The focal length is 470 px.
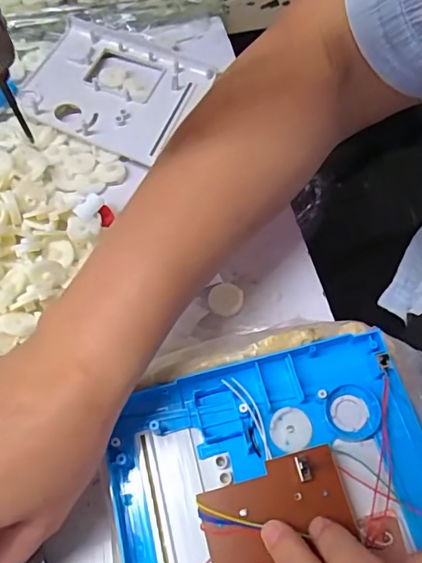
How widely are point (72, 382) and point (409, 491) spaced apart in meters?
0.180

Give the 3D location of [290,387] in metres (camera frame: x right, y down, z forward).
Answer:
(0.045, 0.061, 0.264)

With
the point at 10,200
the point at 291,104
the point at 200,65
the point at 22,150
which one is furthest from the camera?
the point at 200,65

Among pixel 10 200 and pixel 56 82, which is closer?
pixel 10 200

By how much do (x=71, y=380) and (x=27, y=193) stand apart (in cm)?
19.4

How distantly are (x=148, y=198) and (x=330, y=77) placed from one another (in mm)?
122

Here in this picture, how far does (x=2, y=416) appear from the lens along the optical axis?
0.626 ft

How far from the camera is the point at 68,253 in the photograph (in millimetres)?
333

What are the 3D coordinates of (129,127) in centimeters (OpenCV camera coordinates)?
(-6.5, -12.3, 39.0)

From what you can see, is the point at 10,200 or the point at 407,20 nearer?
the point at 407,20

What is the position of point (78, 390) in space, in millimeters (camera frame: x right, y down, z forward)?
(-56, 47, 199)

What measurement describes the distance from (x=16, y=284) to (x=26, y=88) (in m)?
0.185

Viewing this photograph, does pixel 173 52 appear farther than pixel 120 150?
Yes

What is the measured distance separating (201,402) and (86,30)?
13.81 inches

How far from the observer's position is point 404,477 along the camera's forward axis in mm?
242

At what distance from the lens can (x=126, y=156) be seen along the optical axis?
378mm

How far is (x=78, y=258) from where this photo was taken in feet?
1.112

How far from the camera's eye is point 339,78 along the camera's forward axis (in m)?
0.265

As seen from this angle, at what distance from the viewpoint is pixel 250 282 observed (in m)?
0.332

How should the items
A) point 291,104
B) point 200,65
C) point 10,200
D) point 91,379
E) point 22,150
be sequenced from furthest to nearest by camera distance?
point 200,65 → point 22,150 → point 10,200 → point 291,104 → point 91,379

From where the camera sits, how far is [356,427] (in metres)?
0.255

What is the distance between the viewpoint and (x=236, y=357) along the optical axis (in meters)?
0.266

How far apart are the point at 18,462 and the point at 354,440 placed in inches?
6.64
